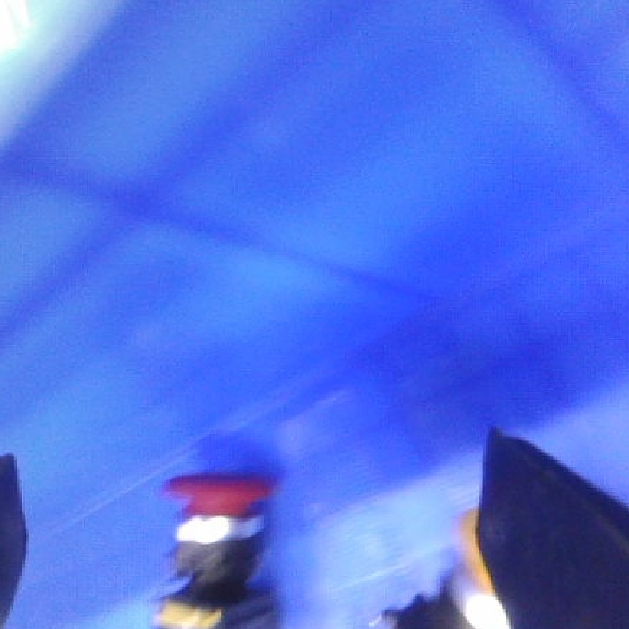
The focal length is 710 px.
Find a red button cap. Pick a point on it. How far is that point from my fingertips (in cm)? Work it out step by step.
Where the fingertips would meet: pixel (254, 499), depth ≈ 11.7 cm
Red button cap: pixel (214, 494), depth ≈ 24.0 cm
Forward = object depth - fingertip depth = 24.0 - 11.7 = 12.3 cm
Right of the fingertips ≈ -1.1 cm
Down from the fingertips ≈ 3.2 cm
Straight-line distance = √(forward² + right² + down²) = √(12.3² + (-1.1)² + 3.2²) = 12.8 cm
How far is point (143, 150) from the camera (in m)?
0.123
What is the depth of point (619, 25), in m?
0.127
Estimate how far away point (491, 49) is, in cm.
12.4
